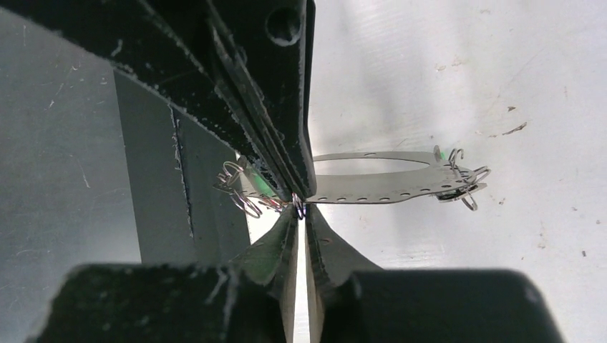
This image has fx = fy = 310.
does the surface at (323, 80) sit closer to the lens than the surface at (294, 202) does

nope

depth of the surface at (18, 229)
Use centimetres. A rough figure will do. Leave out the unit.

37

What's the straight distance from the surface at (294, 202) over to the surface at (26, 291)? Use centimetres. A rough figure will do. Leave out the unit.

43

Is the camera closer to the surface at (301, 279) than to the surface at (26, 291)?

yep

